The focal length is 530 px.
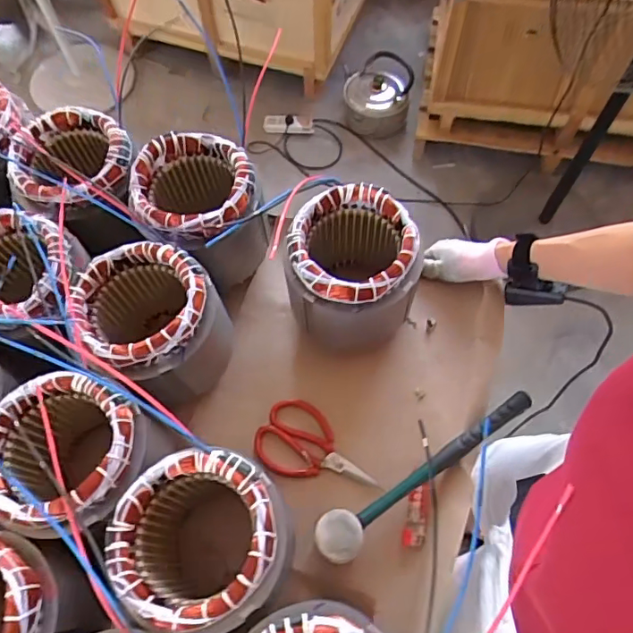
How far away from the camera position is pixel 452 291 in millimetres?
691

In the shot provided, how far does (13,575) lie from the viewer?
1.424 ft

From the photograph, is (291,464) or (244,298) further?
(244,298)

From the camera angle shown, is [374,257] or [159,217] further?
[374,257]

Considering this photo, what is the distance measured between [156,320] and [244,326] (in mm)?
114

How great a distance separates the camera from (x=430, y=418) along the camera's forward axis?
2.078 ft

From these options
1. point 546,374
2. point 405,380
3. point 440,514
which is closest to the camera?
point 440,514

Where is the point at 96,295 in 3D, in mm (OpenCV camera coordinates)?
(-242, -23, 578)

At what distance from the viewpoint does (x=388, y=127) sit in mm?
1771

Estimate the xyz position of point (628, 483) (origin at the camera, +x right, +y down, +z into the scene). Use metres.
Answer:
(0.156, 0.083, 0.263)

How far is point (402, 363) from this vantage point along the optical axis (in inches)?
25.89

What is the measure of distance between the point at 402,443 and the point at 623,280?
11.70 inches

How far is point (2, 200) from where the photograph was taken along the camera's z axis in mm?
645

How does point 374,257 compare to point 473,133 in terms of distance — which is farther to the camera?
point 473,133

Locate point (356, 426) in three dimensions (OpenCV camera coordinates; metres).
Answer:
(0.048, 0.132, 0.631)

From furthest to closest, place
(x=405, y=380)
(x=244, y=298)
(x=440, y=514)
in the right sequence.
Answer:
(x=244, y=298) > (x=405, y=380) > (x=440, y=514)

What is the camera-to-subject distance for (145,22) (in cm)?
176.0

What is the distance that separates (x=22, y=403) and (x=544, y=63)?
1666mm

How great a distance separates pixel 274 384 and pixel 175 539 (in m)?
0.213

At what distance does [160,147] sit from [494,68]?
124.9cm

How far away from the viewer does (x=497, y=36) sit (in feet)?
4.670

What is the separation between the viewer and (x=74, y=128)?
64.7 cm

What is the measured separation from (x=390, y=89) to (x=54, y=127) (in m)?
1.477
